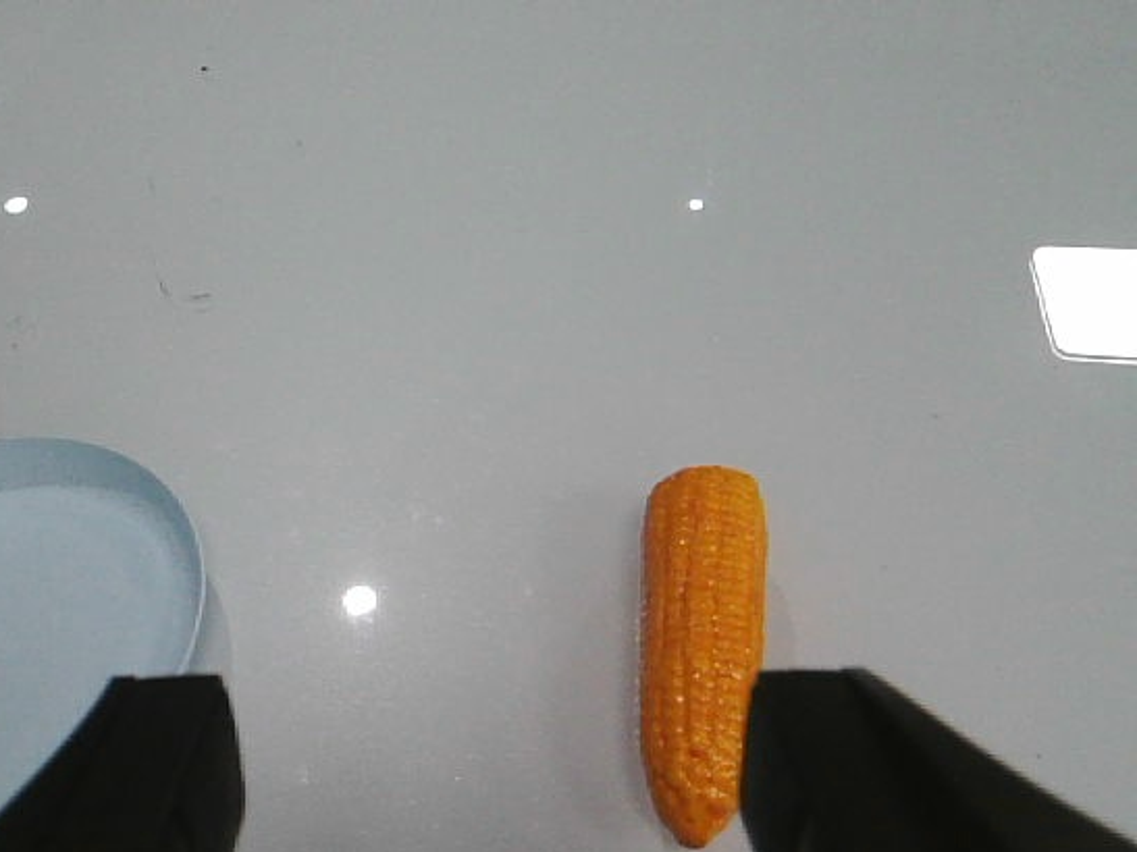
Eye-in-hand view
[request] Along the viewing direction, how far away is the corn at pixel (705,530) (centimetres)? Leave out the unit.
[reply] 35.6
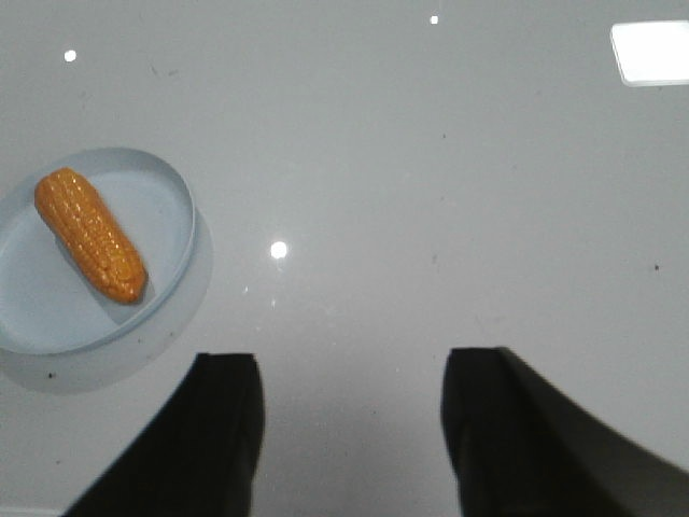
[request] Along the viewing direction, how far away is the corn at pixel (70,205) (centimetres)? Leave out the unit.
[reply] 40.3
